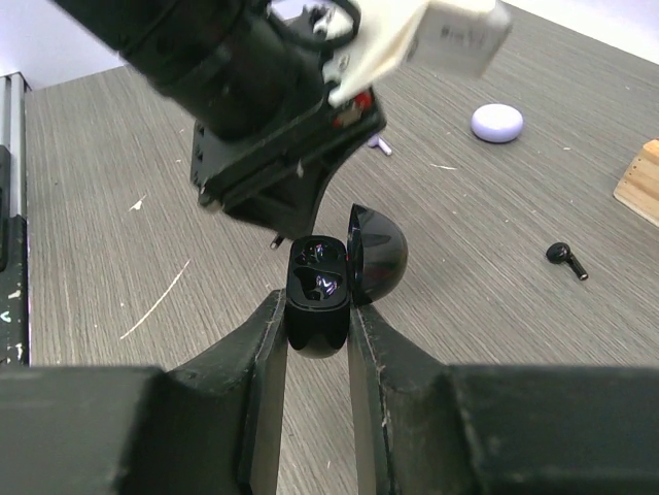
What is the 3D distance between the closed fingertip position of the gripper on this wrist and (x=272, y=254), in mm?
185

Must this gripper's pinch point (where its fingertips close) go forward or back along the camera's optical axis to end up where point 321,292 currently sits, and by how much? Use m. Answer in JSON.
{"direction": "back", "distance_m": 0.025}

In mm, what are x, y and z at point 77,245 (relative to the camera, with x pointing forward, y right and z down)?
(352, -216, -5)

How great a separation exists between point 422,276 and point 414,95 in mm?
262

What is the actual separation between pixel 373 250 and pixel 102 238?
315 mm

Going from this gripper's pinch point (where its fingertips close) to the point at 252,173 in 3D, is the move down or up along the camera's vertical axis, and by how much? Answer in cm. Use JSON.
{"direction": "up", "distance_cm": 5.5}

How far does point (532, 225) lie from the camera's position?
329 millimetres

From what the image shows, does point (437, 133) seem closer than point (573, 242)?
No

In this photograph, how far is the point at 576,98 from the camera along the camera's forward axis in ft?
1.450

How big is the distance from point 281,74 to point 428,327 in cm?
18.8

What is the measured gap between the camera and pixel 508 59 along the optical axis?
1.664 ft

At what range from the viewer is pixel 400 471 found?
0.201 feet

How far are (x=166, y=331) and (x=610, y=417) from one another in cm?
29.6

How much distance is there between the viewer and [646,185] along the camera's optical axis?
313 mm

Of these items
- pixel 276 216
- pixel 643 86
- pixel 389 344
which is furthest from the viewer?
pixel 643 86

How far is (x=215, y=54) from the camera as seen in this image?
0.150 metres

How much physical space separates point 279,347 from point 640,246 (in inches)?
12.71

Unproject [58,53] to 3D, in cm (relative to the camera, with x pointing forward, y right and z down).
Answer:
(58.7, -39.0, -29.2)

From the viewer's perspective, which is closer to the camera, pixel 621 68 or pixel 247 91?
pixel 247 91

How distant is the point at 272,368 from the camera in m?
0.098

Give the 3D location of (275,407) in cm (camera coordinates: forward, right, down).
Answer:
(10.4, -1.2, 4.0)

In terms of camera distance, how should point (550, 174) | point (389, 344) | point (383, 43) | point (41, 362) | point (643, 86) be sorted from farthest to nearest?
point (643, 86) > point (550, 174) > point (41, 362) > point (383, 43) > point (389, 344)

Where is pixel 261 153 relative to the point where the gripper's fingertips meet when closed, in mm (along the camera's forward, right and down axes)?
(29, -26, -62)

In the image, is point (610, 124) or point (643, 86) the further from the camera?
point (643, 86)

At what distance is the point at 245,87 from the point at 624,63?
0.530 meters

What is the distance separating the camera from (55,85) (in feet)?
1.826

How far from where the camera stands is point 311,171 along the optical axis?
0.215 meters
